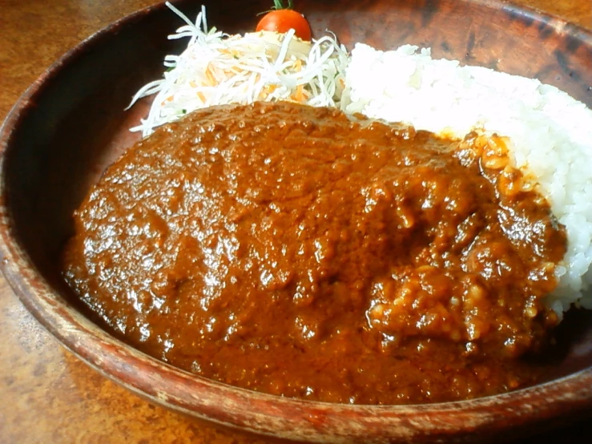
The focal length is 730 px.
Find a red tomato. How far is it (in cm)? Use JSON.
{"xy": [285, 23], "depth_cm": 36.7}
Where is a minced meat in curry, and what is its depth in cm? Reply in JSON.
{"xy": [320, 255], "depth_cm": 24.7}
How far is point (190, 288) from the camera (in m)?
0.249
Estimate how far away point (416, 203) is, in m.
0.258
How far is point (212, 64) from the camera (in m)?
0.359
